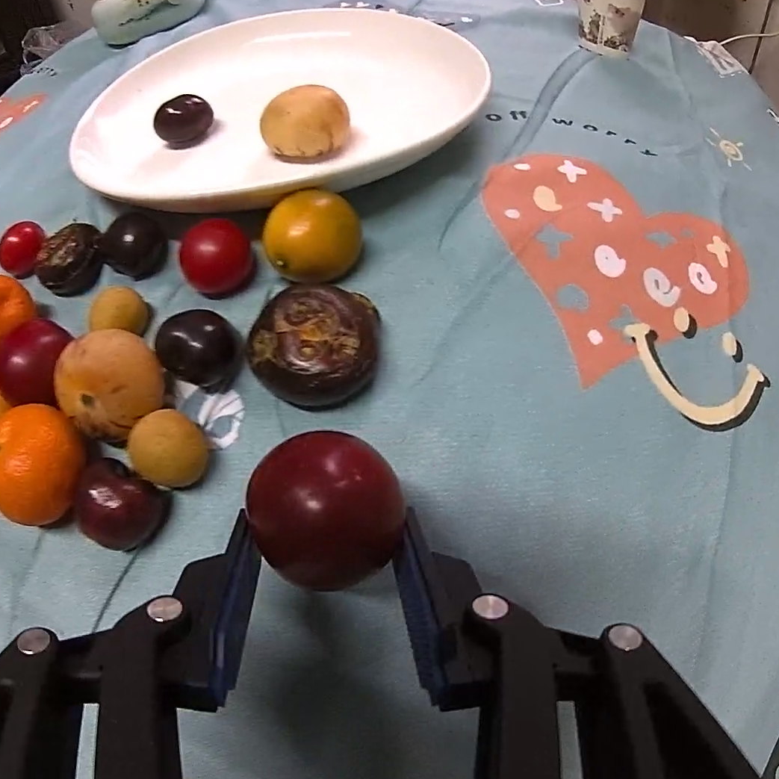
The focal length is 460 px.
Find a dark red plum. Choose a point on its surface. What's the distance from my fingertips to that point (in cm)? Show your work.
Where the fingertips would meet: at (333, 532), depth ≈ 12.9 cm
Dark red plum: at (326, 508), depth ≈ 9.7 cm
Ahead = object depth - fingertip depth = 9.7 - 12.9 = -3.2 cm
Right of the fingertips ≈ -0.2 cm
Down from the fingertips ≈ -1.5 cm
Total distance = sqrt(ahead^2 + right^2 + down^2) = sqrt((-3.2)^2 + (-0.2)^2 + (-1.5)^2) = 3.5 cm
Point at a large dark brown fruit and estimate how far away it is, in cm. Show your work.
Pixel: (314, 343)
Opposite edges: (246, 344), (379, 350)
Span in pixels = sqrt((379 - 246)^2 + (350 - 344)^2) = 133 px
Real span ≈ 4.5 cm
Distance = focal length * real span / span in pixels = 460 * 4.5 / 133 = 15.6 cm
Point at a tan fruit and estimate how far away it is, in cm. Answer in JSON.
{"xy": [304, 121], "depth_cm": 18.6}
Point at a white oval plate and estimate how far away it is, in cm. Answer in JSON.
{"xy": [410, 52], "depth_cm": 24.1}
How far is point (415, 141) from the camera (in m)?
0.164
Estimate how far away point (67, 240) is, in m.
0.191
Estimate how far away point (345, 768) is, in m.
0.110
